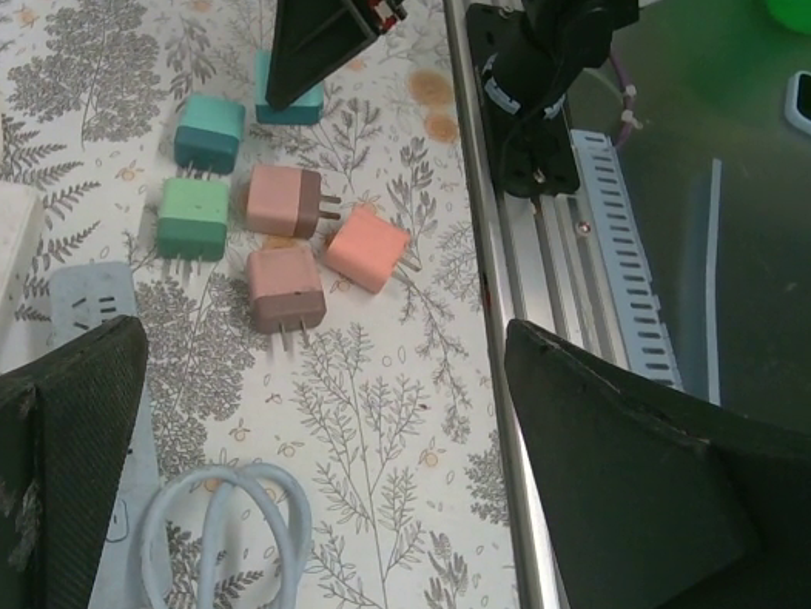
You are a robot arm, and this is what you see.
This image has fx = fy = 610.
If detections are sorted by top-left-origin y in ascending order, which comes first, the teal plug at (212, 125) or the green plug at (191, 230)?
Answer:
the teal plug
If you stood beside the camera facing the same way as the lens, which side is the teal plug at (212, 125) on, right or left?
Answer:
left
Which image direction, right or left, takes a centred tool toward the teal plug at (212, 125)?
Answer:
left
